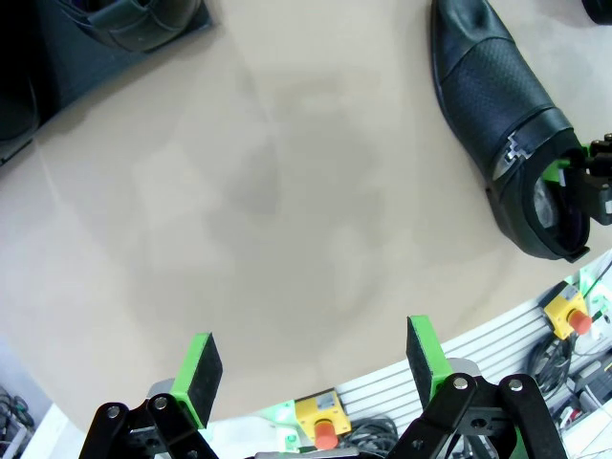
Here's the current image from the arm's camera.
Report the depth value at the surface at x=409, y=311. Roughly is fine. Answer: 361 millimeters.
Does the surface at x=390, y=40 appear closer to the camera than the surface at x=196, y=254 in this picture? Answer: Yes.
Which sits in front relative to the camera, the surface at x=393, y=163 or the surface at x=508, y=291? Answer: The surface at x=393, y=163.
How far off is the surface at x=321, y=292 from whoever took this picture? Roughly is fine. Answer: 345 millimeters.
How much is the distance from the surface at x=393, y=163 to the surface at x=409, y=311? Roughly is fine. Answer: 161 millimeters.
Need depth of the surface at x=150, y=427 from the camera. Roughly is fine. Answer: 87 millimeters.
How far do you reckon the surface at x=321, y=292 is from the surface at x=390, y=40? Roughly is fine. Answer: 249 millimeters.
Next, the distance between the surface at x=196, y=254 and the surface at x=150, y=427. Roughly is fine. Answer: 246 millimeters.
